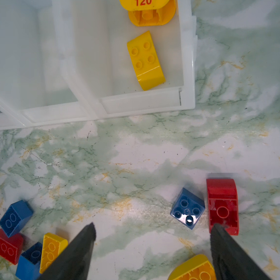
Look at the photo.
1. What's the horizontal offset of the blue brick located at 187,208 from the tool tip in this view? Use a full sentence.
Laterally, the blue brick located at 187,208 lies away from the gripper tips by 47 mm to the right.
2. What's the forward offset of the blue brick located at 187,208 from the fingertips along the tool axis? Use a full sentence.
The approach depth from the fingertips to the blue brick located at 187,208 is about 83 mm.
